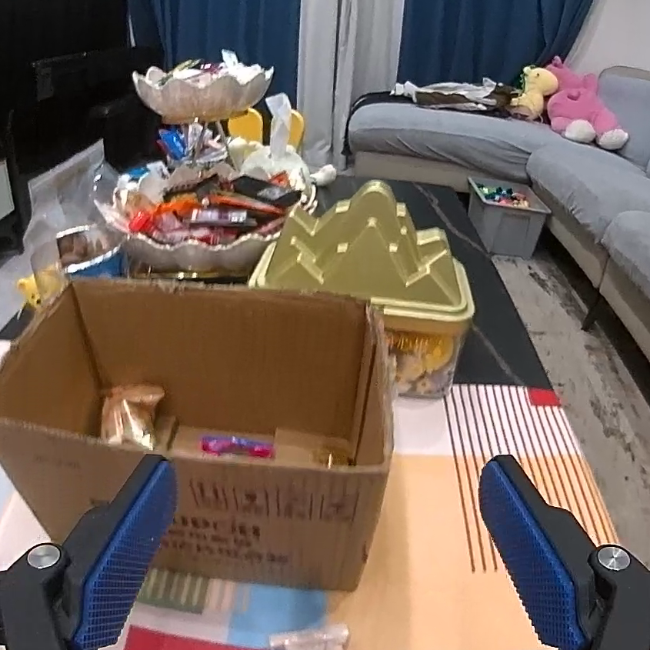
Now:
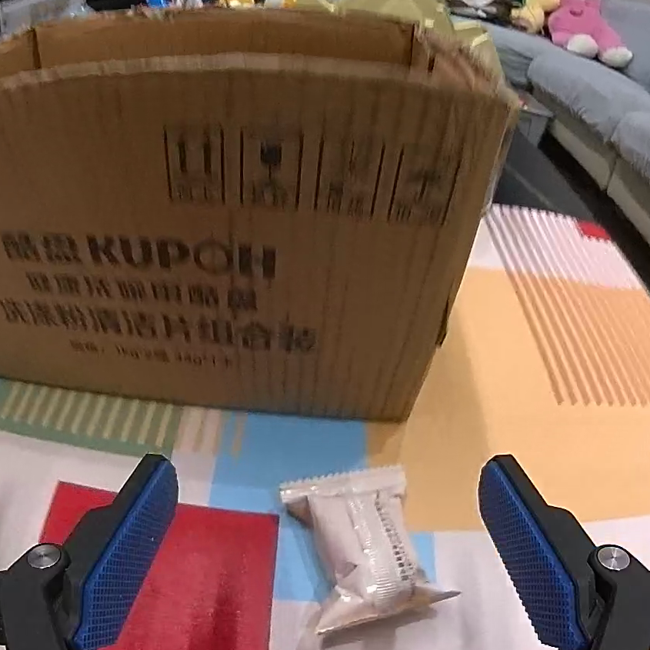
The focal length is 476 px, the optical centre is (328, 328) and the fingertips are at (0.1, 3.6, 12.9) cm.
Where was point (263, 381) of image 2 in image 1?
[258, 571]
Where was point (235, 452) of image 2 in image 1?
[243, 610]
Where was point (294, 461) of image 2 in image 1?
[279, 618]
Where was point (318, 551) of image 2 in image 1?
out of view
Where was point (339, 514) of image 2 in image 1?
out of view
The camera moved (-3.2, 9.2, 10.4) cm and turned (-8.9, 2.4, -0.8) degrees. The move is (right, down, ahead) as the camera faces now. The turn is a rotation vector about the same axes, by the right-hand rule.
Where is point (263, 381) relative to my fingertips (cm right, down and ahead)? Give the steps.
Same point in image 1: (258, 571)
Lens distortion: too large to triangulate
Depth ≈ 19.3 cm
Right of the camera = (x - centre x) × depth / focal length = (263 - 328) × 19.3 / 476 = -2.6 cm
Down from the camera = (y - centre y) × depth / focal length = (381 - 328) × 19.3 / 476 = 2.1 cm
Offset = (right, down, depth) - fingertips = (-2.6, 2.1, 19.3) - (0.1, 3.6, 12.9) = (-2.7, -1.5, 6.4) cm
Between the fingers? no
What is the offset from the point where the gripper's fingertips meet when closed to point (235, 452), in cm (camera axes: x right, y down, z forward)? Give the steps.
Same point in image 1: (243, 610)
Lens distortion: too large to triangulate
Depth ≈ 19.5 cm
Right of the camera ≈ -4.0 cm
Down from the camera ≈ 5.3 cm
Offset = (right, down, depth) - fingertips = (-4.0, 5.3, 19.5) - (0.1, 3.6, 12.9) = (-4.1, 1.7, 6.6) cm
Between the fingers? no
